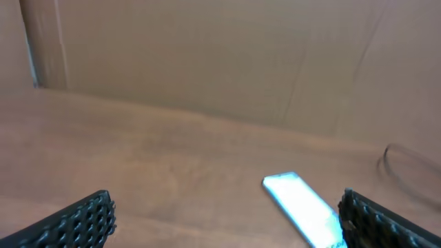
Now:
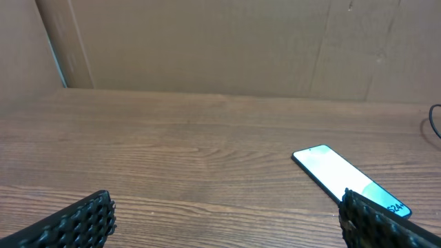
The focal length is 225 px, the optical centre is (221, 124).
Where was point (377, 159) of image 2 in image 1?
[338, 191]
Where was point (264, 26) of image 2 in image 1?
[247, 56]
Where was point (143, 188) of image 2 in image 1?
hidden
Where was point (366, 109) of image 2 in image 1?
[332, 143]
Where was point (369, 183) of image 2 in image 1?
[329, 216]
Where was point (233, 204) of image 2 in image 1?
[201, 227]
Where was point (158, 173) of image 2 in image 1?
[127, 189]
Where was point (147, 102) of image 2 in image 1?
[123, 114]
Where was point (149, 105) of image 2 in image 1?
[125, 117]
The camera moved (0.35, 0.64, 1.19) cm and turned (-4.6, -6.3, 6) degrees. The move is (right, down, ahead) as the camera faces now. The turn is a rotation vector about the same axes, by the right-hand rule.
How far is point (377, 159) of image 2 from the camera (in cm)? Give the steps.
Same point in image 1: (338, 191)
Lens distortion: small
Corrected for the turn = (338, 191) rotated by (4.6, 6.3, -6) degrees = (375, 161)
Shift in x = 375 - 377 = -2 px, too small to triangulate
Estimated depth ≈ 38.1 cm
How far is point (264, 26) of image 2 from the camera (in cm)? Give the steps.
Same point in image 1: (247, 56)
Lens distortion: small
Corrected for the turn = (247, 56) rotated by (4.6, 6.3, -6) degrees = (265, 31)
Shift in y = 31 - 26 = 5 px, too small to triangulate
Estimated depth ≈ 53.5 cm
